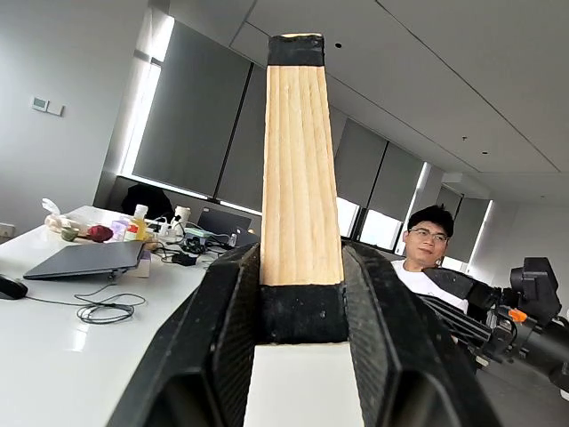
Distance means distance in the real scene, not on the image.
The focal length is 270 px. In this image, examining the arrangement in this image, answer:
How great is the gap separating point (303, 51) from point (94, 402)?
49.0 centimetres

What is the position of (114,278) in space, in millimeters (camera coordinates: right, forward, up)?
(-518, 780, -138)

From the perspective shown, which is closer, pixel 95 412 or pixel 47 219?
pixel 95 412

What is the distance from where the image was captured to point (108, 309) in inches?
24.14

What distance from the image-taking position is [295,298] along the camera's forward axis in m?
0.09

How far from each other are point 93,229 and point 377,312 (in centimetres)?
124.3

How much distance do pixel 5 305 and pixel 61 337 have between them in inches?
5.92

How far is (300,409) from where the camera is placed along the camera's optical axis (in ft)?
1.58

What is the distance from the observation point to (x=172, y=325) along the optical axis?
0.193 ft

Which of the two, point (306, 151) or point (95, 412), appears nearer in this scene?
point (306, 151)

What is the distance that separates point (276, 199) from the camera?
0.11 m

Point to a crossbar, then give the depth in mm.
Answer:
[301,151], 115 mm

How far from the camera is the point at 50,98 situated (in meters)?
1.67

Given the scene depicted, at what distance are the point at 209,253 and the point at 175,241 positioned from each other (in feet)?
0.57

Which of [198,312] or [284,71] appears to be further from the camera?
[284,71]

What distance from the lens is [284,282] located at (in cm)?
9.1

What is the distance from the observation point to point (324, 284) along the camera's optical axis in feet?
0.30

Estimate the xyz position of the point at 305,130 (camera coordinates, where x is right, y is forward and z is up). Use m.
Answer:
(0.005, 0.119, 0.044)
